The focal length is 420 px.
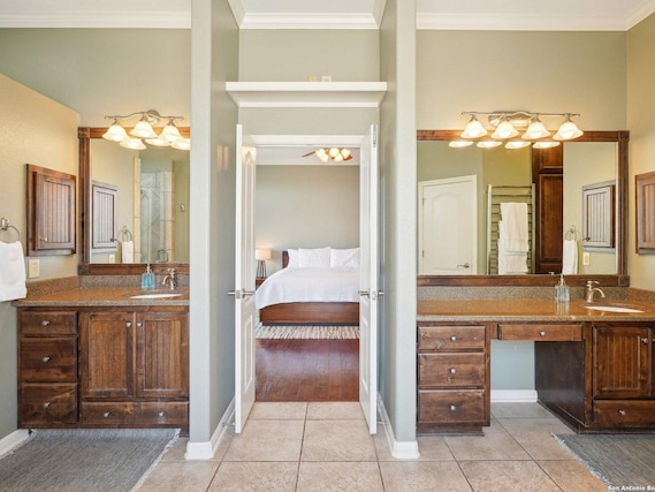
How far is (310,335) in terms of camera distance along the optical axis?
572 cm

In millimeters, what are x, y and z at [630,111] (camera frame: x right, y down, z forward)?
(2431, -1081, 3286)

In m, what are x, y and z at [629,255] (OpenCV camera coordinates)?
(2.42, 0.07, 3.29)

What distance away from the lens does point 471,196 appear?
3.33m

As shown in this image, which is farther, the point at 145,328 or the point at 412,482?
the point at 145,328

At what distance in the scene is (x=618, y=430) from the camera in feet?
9.03

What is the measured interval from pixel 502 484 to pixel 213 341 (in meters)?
1.87

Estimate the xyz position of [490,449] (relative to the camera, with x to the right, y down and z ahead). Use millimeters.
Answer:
(1045, 1300, 2637)

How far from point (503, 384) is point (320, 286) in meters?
3.22

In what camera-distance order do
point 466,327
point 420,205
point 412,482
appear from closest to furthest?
point 412,482, point 466,327, point 420,205

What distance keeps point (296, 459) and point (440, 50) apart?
316 centimetres

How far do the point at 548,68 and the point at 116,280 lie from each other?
390 cm

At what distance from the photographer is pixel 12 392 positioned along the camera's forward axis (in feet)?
9.02

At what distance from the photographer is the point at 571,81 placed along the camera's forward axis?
331 centimetres

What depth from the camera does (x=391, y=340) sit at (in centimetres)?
271

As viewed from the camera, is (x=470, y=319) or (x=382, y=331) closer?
(x=470, y=319)

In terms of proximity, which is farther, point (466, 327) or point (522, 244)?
point (522, 244)

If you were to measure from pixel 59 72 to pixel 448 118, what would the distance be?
3.16m

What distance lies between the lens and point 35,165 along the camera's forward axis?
9.70 feet

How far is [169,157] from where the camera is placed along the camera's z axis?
3.41 metres

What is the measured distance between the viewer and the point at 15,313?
110 inches

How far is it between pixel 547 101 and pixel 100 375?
3877 millimetres

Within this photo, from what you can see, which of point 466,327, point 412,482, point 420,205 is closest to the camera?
point 412,482
